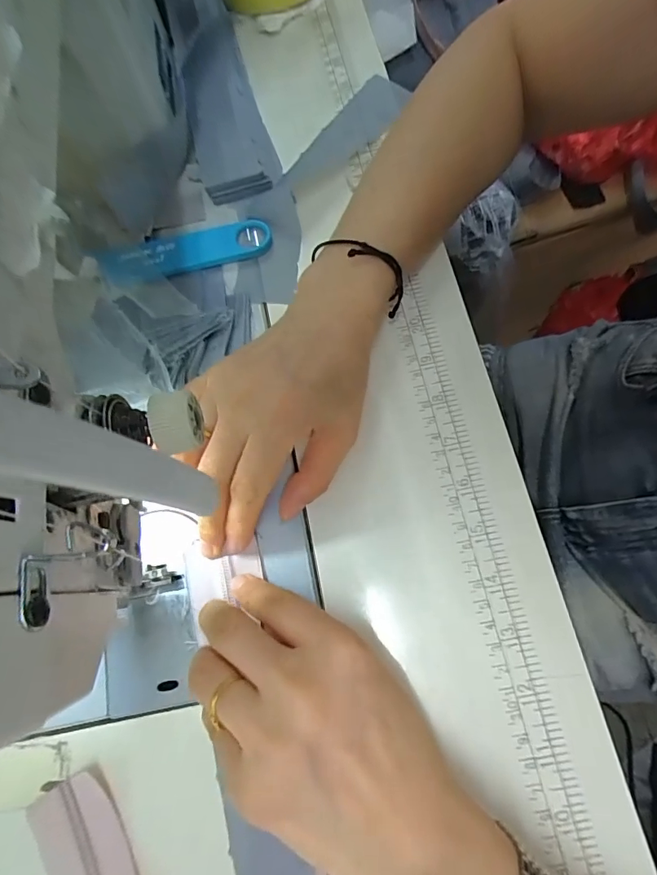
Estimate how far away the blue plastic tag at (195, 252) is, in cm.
30.2
